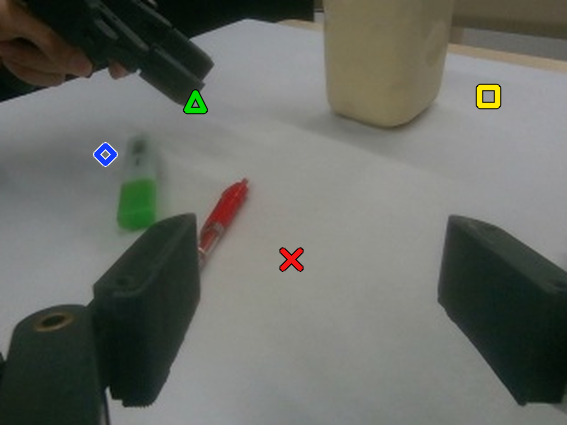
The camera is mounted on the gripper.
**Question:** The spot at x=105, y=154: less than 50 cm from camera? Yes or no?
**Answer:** yes

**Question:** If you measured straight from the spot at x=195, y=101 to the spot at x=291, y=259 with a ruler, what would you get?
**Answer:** Somewhere around 25.3 cm.

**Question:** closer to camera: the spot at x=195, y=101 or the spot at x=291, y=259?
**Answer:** The closer one is the spot at x=291, y=259.

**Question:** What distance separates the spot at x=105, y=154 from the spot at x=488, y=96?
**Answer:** It's about 35.5 cm.

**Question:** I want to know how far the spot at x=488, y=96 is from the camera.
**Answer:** It's 36.1 cm away.

